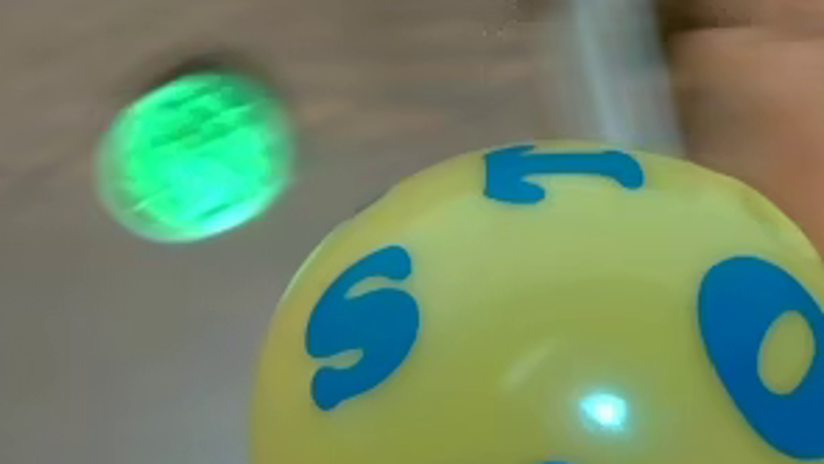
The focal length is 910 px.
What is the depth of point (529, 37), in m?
0.341
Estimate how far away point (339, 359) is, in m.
0.065
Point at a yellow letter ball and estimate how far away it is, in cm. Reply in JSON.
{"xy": [562, 387], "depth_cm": 6.0}
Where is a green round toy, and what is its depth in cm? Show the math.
Location: (194, 155)
Edges: (99, 157), (289, 157)
Span in the image = 289 - 99 = 190 px
True span ≈ 6.6 cm
Distance = focal length · true span / span in the image = 910 · 6.6 / 190 = 31.6 cm
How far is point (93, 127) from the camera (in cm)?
31.9
